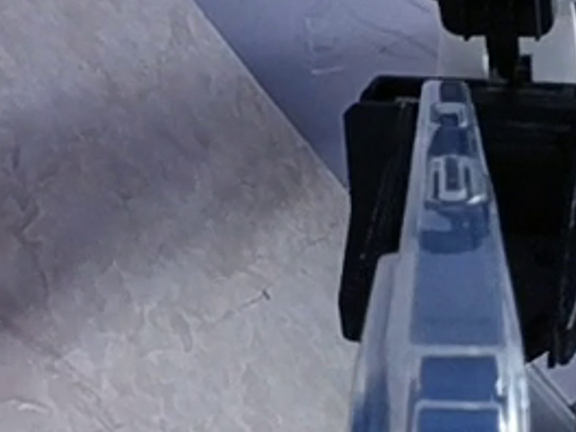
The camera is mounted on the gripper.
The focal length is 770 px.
From the viewpoint, the spot at (326,374) is farther than the spot at (457,166) by approximately 398 mm.
From the viewpoint, the spot at (570,197) is farther than the spot at (459,171) by approximately 116 mm.
From the viewpoint, the spot at (262,382) is farther than the spot at (553,118) by approximately 213 mm.
The scene depth at the spot at (507,5) is 209 mm.
Between the spot at (570,197) and the spot at (507,5), the distance is 58 mm.
Taking depth into account, the spot at (553,118) and the spot at (326,374) are 305 mm apart.
